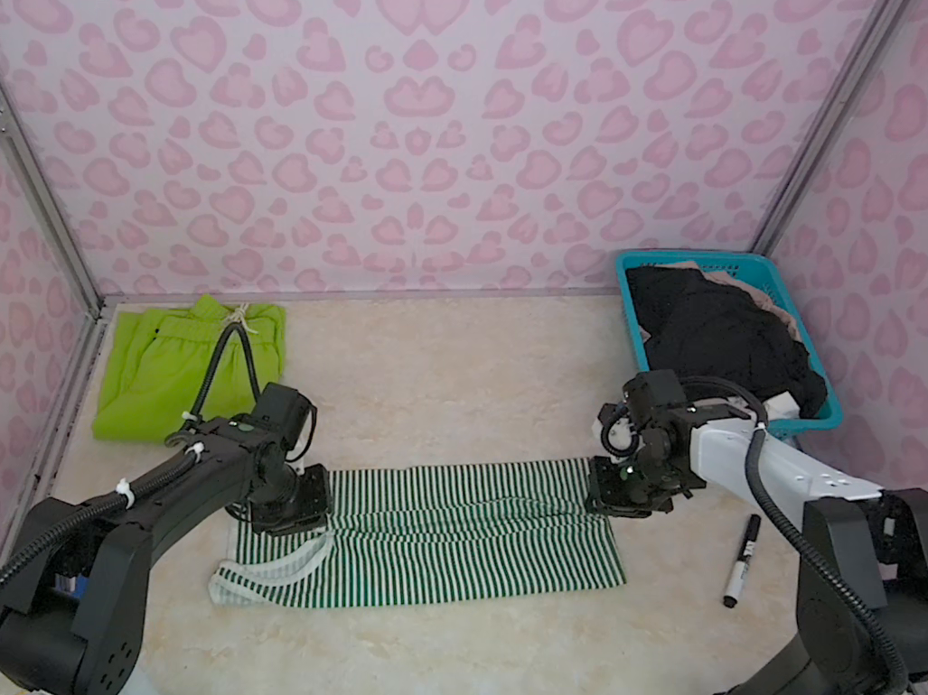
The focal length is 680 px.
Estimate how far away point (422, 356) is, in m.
1.150
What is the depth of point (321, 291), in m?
1.264
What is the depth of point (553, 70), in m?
0.959
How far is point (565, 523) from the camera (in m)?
0.928
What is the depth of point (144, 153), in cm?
104.7
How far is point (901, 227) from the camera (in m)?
0.895
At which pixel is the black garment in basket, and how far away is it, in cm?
(778, 366), 99.3 cm
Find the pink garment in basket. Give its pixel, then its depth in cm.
(720, 275), 114.6 cm
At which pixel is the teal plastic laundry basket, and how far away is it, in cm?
(760, 274), 113.2 cm
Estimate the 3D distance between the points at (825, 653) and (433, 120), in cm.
80.7
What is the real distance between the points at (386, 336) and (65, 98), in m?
0.608
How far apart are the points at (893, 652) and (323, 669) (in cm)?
59.1
